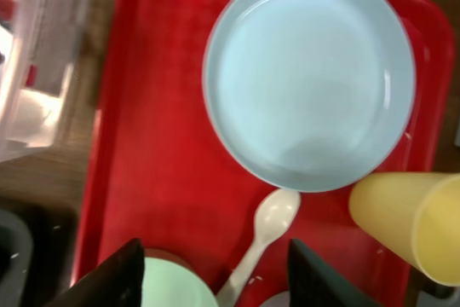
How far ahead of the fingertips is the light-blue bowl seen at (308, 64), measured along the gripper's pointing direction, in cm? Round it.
18 cm
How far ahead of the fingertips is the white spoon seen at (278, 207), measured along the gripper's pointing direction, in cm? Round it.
12 cm
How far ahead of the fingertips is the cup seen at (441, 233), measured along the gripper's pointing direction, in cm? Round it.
10 cm
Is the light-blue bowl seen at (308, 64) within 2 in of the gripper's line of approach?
no
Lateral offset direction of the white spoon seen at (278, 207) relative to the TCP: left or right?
right
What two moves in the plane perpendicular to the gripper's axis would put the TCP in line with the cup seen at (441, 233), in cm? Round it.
right: 18 cm / down: 8 cm
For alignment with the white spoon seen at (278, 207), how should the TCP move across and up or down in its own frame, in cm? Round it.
right: 5 cm / down: 8 cm
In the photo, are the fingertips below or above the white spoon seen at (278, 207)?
below
